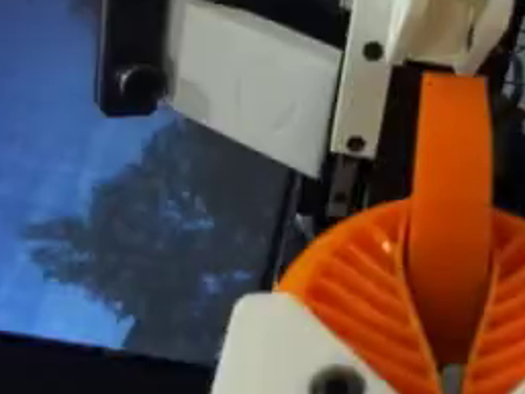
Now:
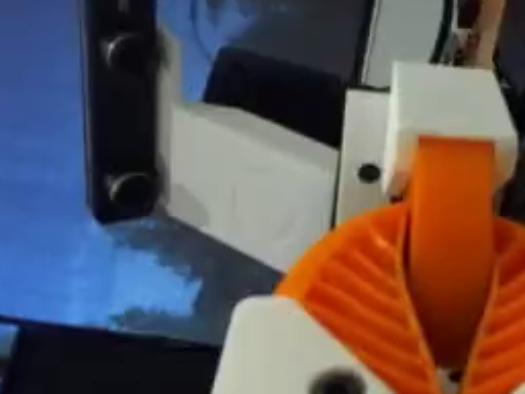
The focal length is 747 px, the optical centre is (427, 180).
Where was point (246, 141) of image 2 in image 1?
[249, 30]
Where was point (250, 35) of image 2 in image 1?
hidden
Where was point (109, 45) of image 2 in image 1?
out of view
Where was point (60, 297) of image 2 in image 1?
out of view
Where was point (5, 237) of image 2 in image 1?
out of view
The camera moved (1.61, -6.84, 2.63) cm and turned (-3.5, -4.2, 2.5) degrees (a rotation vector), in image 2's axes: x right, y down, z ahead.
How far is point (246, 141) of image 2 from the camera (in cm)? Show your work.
Same point in image 1: (249, 30)
Lens distortion: small
Corrected for the turn = (249, 30) rotated by (3.5, 4.2, -2.5) degrees = (297, -9)
Disparity in y = -9 - 141 = -150 px
Pixels from centre = -9 - 180 = -189 px
Depth = (focal length * move down - pixels from centre * move ahead) / disparity = (747 * (-6.84) - (-189) * 2.63) / (-150) = (-5109.48 - (-497.07)) / (-150) = -4612.41 / (-150) = 30.7 cm
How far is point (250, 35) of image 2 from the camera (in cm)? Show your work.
Same point in image 1: hidden, so can't triangulate
Estimated depth ~ 256.1 cm
